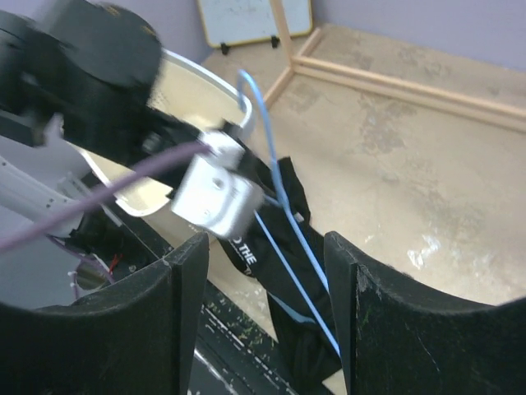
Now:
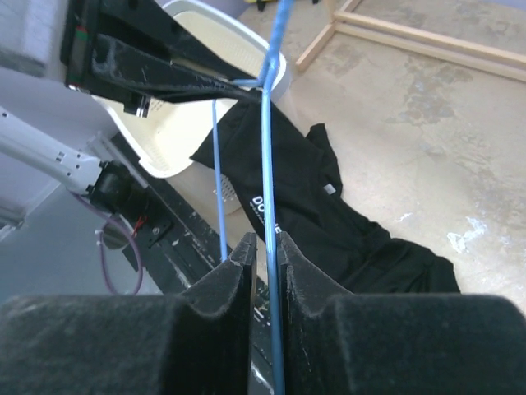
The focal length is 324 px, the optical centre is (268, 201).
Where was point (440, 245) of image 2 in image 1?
[402, 262]
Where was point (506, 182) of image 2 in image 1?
[452, 202]
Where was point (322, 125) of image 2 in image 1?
[288, 158]
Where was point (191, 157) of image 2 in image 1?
[167, 195]
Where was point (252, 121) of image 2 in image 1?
hidden
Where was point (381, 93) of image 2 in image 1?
[339, 127]
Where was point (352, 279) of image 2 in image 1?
[324, 300]
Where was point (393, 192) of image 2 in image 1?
[356, 217]
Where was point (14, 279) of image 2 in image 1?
out of view
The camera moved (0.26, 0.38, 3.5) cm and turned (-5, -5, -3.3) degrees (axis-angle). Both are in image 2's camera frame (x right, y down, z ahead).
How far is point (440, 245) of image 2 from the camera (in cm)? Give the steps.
In image 1: (402, 262)
Lens distortion: small
Without the rotation = (402, 262) rotated by (5, 5, 3.3) degrees = (431, 244)
Shift in x = 431 - 440 = -9 px, too small to triangulate
Estimated depth ≈ 48.3 cm
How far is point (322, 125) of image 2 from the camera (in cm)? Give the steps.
In image 1: (288, 158)
Lens distortion: small
Without the rotation = (288, 158) rotated by (5, 5, 3.3) degrees = (320, 130)
Shift in y = 130 - 125 = 5 px, too small to triangulate
Estimated depth ≈ 60.9 cm
